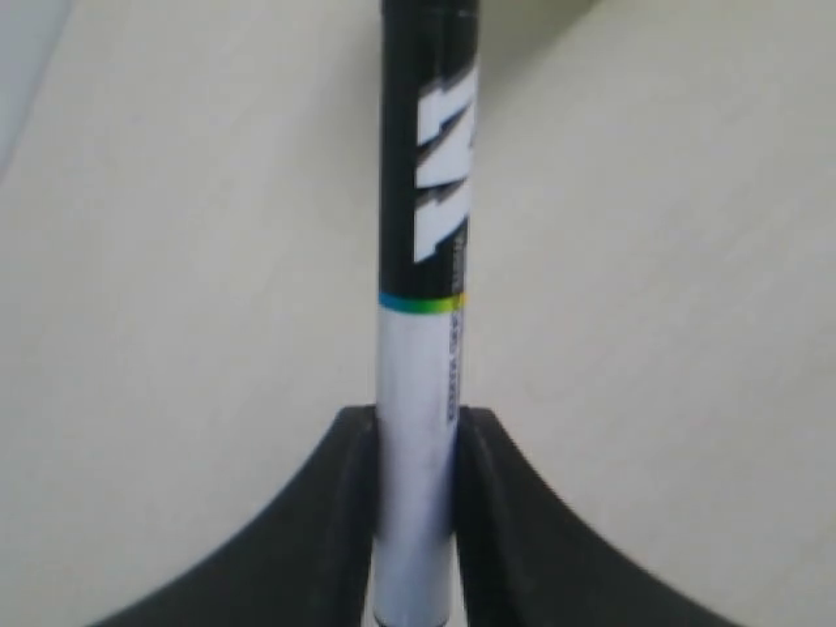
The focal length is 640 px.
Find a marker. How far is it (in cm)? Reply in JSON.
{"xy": [431, 35], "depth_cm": 8.4}
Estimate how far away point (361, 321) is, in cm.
21.8
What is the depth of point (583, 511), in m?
0.18
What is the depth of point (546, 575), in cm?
6.8
